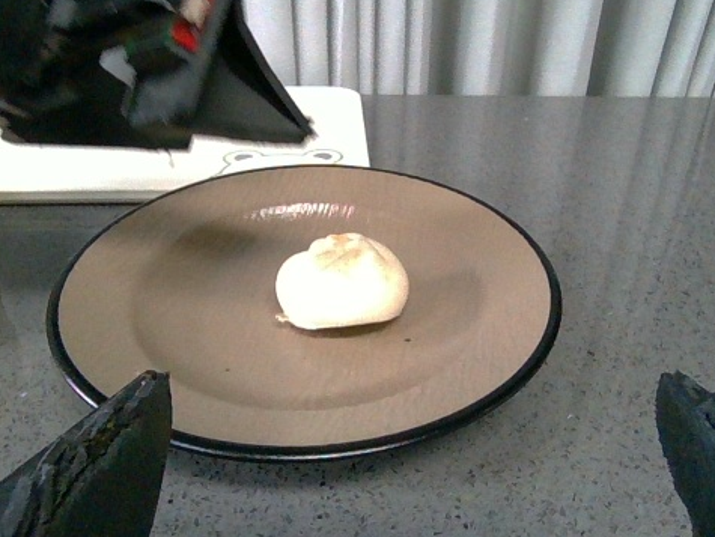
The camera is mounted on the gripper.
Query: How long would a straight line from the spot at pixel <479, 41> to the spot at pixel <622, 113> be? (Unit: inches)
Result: About 7.0 in.
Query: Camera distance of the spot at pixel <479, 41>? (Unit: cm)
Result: About 67.5 cm.
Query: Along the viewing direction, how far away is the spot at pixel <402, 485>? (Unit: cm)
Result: About 23.1 cm.
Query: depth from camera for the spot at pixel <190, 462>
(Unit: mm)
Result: About 239 mm.
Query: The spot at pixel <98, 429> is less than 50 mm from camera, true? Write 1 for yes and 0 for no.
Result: 0
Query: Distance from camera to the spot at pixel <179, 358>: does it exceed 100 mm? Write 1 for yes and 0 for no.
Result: 1
